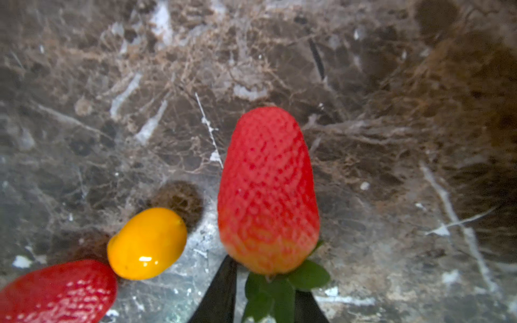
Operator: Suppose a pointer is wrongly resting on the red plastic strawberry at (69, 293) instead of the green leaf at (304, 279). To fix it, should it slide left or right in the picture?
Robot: Right
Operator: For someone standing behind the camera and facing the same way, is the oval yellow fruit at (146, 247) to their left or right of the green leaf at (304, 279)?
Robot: Left
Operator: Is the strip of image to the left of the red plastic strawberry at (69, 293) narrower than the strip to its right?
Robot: Yes
